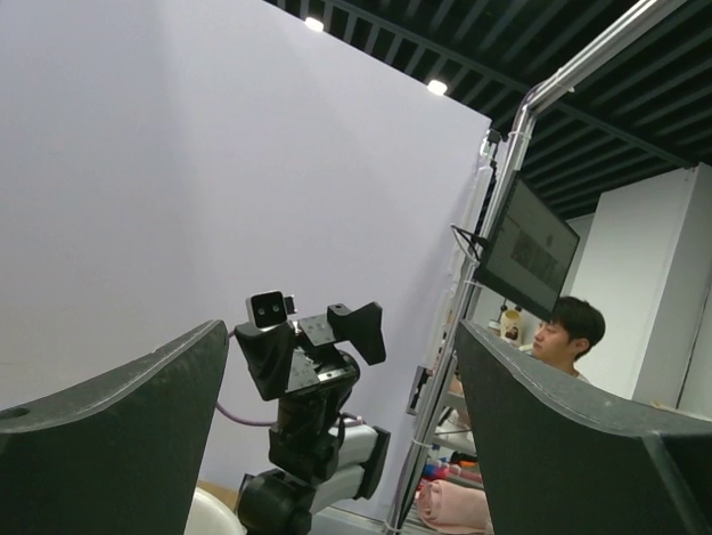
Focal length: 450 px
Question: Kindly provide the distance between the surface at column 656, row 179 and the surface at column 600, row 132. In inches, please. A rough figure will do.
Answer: 30 in or so.

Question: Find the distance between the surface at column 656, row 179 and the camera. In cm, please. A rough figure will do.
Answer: Around 418 cm.

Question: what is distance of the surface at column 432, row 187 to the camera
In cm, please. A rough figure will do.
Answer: Maybe 102 cm.

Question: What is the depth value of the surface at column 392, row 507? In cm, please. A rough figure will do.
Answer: The depth is 85 cm.

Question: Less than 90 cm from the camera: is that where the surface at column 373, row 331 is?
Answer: Yes.

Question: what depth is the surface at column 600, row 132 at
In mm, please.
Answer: 4026 mm from the camera.

